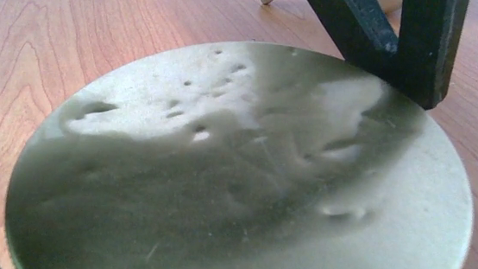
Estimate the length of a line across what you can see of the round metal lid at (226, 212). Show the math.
Physical size ~ 7.5 cm
Edge pixels: (7, 212), (471, 212)
Size in pixels = 471 - 7 = 464 px
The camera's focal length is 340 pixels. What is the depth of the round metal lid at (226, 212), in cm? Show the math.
Distance = focal length * physical size / size in pixels = 340 * 7.5 / 464 = 5.5 cm
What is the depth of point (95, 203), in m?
0.056
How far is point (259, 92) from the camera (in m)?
0.074
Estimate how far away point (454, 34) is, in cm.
6.7
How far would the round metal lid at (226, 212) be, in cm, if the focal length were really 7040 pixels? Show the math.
Distance = focal length * physical size / size in pixels = 7040 * 7.5 / 464 = 113.8 cm
